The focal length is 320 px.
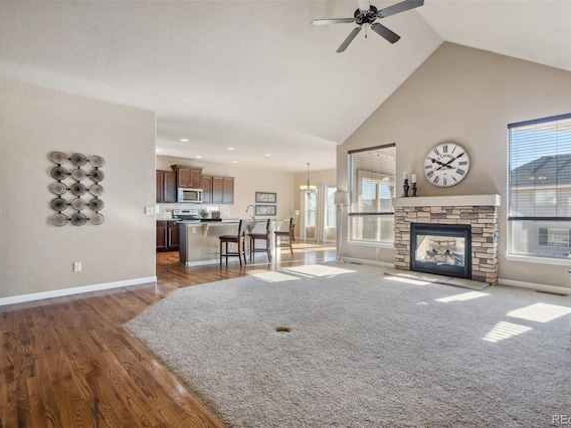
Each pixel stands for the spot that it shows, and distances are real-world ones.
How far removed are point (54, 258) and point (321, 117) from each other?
4761mm

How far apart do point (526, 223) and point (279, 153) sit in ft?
18.9

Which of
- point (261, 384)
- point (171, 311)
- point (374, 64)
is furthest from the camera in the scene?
point (374, 64)

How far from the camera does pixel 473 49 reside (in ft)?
16.4

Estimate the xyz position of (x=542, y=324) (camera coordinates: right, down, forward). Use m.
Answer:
(2.51, 1.07, 3.01)

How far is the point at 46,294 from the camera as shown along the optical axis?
4.15 metres

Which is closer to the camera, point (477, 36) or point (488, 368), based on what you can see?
point (488, 368)

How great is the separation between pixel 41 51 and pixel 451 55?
5.77 m

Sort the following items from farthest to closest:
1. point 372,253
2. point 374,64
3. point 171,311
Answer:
point 372,253 → point 374,64 → point 171,311

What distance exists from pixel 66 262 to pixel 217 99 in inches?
122

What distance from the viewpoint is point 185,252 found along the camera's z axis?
6.67m

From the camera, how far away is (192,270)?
19.9 feet

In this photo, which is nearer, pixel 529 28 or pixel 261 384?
pixel 261 384

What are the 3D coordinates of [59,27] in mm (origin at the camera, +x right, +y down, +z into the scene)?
(-2269, -1879, 3265)

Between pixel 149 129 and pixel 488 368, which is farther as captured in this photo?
pixel 149 129

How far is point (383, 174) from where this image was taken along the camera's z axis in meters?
6.38

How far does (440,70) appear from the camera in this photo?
17.7ft

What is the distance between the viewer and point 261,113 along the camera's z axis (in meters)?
5.40

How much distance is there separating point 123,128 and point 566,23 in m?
5.53

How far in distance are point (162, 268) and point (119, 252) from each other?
1.62m

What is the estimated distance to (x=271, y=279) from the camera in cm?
512

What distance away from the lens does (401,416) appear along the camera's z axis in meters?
1.68

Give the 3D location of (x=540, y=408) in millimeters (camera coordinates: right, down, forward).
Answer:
(1416, 1080, 1714)
